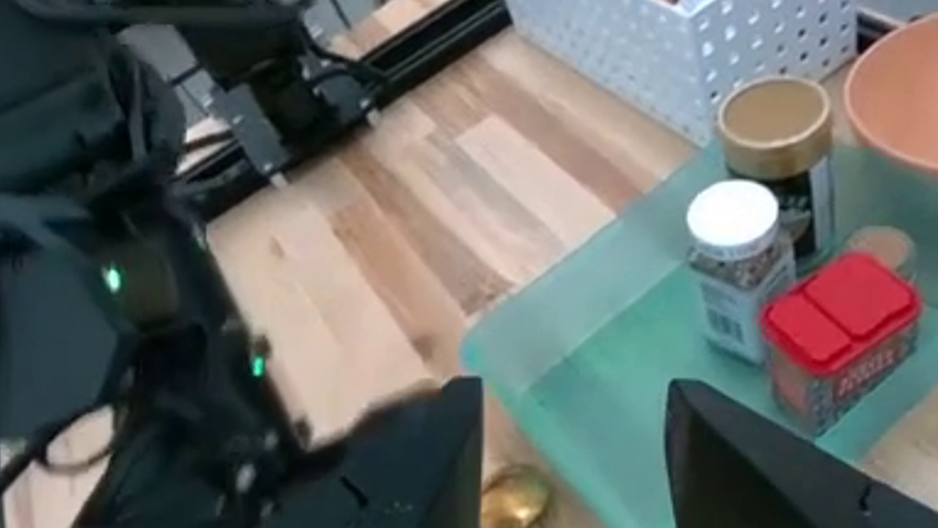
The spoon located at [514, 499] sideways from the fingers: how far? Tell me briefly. From here, 6 millimeters left.
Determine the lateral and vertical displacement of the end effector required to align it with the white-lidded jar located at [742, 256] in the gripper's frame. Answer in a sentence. It's 107 millimeters right and 75 millimeters down in the gripper's frame.
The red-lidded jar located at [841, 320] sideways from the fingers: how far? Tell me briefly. From here, 147 millimeters right.
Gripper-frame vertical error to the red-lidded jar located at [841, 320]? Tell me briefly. You'd move 95 millimeters down.
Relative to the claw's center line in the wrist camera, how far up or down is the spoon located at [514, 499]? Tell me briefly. You need 221 millimeters down.
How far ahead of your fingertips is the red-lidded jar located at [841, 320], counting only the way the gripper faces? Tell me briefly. 248 millimeters ahead.
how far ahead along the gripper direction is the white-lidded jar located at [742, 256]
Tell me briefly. About 281 millimeters.
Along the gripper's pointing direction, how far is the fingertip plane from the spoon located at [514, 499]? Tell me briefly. Approximately 283 millimeters.
